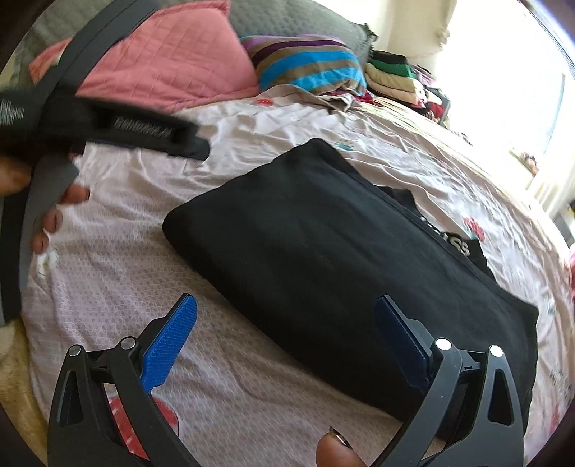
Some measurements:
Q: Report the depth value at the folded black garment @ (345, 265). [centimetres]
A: 14.6 centimetres
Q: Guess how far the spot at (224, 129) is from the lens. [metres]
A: 0.320 metres
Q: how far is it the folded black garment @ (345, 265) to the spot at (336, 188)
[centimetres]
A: 9.4 centimetres
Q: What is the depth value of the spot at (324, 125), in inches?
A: 16.7 inches
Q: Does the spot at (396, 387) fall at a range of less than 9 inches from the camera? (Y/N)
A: Y
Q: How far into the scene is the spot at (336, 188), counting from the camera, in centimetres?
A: 21.1 centimetres
